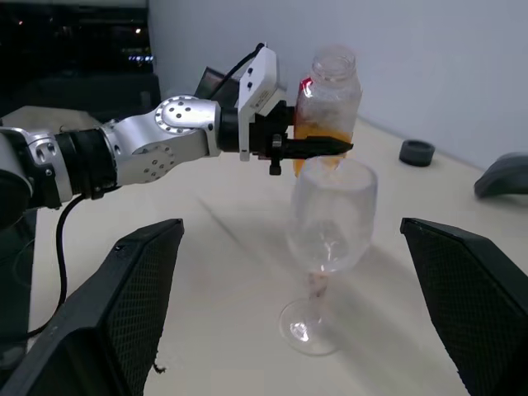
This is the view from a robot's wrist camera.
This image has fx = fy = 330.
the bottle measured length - 8.2cm
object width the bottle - 5.8cm
